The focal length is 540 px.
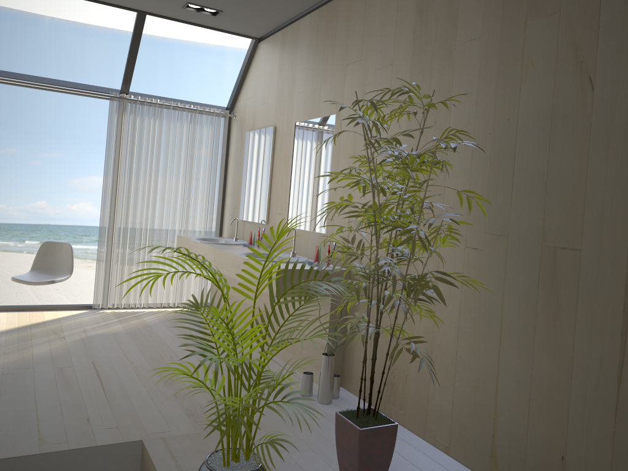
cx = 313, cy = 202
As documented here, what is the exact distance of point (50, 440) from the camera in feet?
8.23

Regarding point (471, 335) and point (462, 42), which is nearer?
point (471, 335)

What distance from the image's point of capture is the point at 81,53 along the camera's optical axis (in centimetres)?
1449

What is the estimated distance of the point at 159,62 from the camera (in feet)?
49.7

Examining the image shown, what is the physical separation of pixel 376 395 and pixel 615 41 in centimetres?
225

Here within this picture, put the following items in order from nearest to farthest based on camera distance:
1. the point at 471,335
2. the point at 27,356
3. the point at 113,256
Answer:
the point at 471,335 → the point at 27,356 → the point at 113,256

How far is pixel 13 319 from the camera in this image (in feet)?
15.2

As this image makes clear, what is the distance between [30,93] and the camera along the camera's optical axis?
552 inches

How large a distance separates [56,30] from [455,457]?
49.0 ft

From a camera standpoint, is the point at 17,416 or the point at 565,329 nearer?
the point at 565,329

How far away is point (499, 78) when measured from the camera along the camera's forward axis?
8.44 ft

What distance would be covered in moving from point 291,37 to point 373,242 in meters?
2.18

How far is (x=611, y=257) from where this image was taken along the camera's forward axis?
203 cm

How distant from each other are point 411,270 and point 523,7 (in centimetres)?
145

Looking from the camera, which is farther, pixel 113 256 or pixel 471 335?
pixel 113 256

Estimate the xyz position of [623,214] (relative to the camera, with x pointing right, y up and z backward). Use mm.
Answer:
(1140, -42, -2001)

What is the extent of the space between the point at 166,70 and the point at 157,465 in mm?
14177

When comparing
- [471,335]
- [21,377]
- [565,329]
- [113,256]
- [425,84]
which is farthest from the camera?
[113,256]

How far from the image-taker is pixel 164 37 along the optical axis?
49.8ft

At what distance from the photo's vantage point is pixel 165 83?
15215 mm

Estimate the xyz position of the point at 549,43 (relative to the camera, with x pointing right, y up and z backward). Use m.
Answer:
(1.01, 0.69, -2.34)

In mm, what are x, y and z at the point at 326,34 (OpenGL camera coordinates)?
(95, 1274, -4111)

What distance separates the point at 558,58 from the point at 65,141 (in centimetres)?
1434
